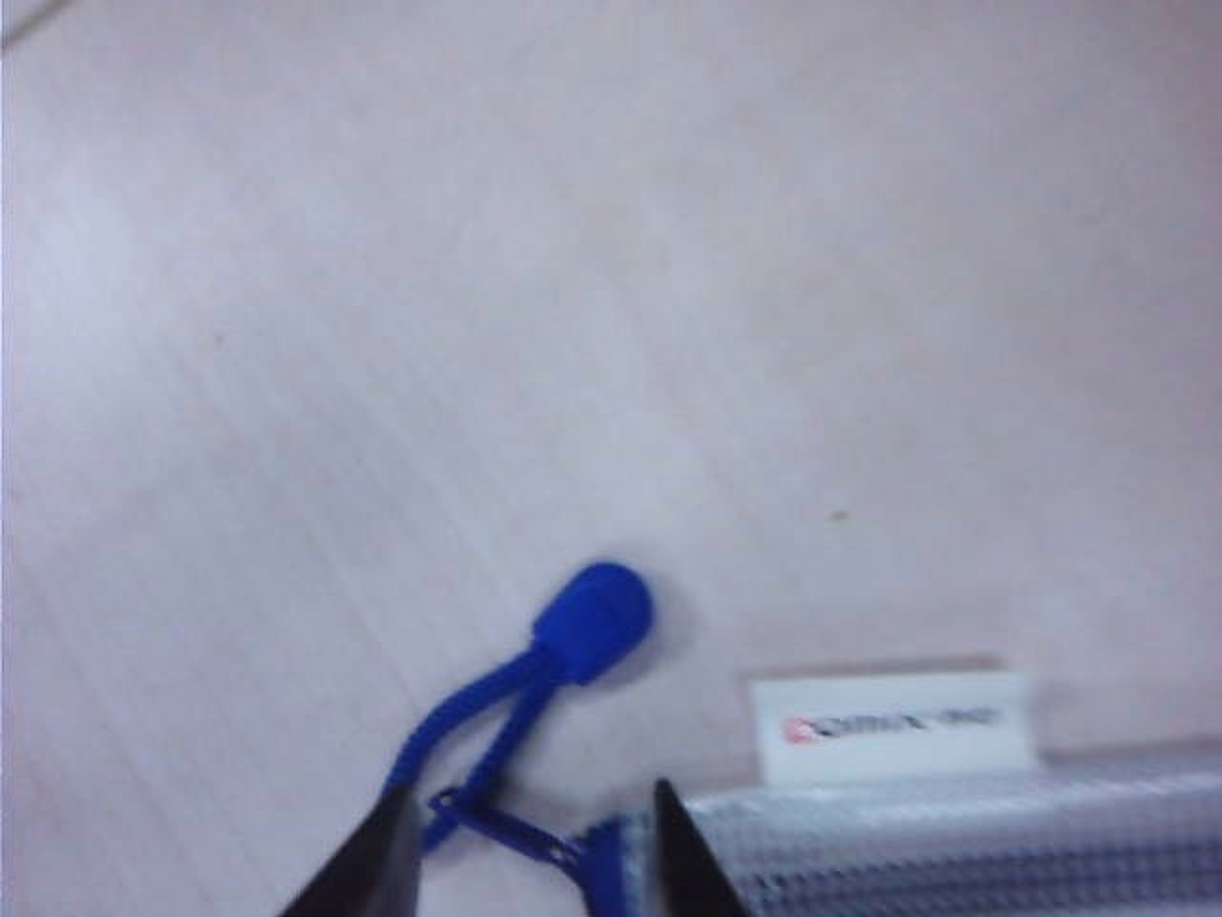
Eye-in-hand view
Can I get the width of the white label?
16 mm
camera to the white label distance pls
133 mm
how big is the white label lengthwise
41 mm
